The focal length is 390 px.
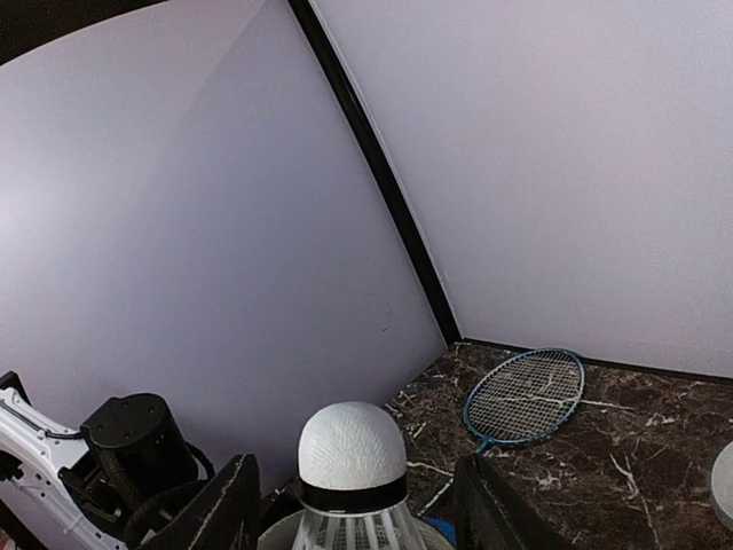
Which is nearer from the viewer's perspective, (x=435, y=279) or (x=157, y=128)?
(x=157, y=128)

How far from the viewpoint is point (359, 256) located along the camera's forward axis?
31.85 inches

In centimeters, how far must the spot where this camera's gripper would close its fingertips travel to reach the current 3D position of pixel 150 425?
16.8

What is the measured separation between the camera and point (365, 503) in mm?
76

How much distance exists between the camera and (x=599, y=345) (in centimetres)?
59.3

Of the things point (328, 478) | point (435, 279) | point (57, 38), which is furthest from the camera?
point (435, 279)

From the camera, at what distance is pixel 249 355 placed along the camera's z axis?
686 mm

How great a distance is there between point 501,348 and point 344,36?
2.395 ft

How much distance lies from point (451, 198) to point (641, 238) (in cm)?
36.6

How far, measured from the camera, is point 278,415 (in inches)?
28.05

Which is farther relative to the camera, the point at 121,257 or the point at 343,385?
the point at 343,385

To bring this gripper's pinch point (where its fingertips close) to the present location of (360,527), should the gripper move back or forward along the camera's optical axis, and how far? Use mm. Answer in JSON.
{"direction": "back", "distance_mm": 17}

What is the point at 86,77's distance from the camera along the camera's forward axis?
20.27 inches

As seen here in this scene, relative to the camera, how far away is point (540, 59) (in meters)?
0.447

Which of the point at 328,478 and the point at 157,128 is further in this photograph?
the point at 157,128

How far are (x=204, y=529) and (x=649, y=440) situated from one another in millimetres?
558

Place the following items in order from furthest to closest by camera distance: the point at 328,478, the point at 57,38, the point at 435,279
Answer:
the point at 435,279, the point at 57,38, the point at 328,478

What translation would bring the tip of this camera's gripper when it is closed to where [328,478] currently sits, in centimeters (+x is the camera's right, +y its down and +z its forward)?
(-0.6, -0.8, -1.6)

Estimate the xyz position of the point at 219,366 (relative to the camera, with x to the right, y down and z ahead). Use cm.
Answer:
(-24.2, 16.0, 65.6)

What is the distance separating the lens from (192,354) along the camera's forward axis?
0.632 meters

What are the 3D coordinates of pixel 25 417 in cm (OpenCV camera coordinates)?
(-32.7, 14.0, 27.5)

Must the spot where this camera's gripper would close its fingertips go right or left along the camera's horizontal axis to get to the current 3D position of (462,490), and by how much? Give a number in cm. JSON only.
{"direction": "right", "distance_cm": 2.9}

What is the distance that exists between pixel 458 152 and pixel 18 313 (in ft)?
2.631

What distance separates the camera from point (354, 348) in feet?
2.635

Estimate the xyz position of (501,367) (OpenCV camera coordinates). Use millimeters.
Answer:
(277, 174, 703)

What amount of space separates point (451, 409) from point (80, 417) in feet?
2.147

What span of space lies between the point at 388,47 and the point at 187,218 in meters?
0.479
